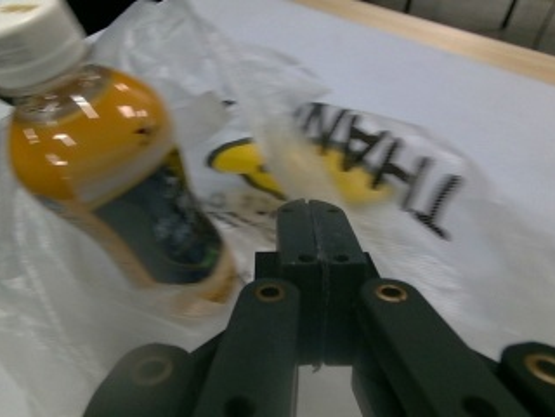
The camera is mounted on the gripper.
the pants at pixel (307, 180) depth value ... Not in view.
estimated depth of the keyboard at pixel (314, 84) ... Not in the image.
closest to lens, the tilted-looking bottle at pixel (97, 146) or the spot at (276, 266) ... The spot at (276, 266).
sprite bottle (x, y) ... Can't see any sprite bottle.
